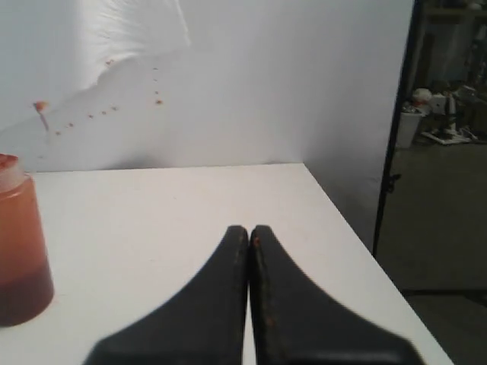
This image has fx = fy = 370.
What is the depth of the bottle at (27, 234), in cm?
38.0
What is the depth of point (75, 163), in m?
0.73
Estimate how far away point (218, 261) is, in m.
0.09
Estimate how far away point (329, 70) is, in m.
0.72
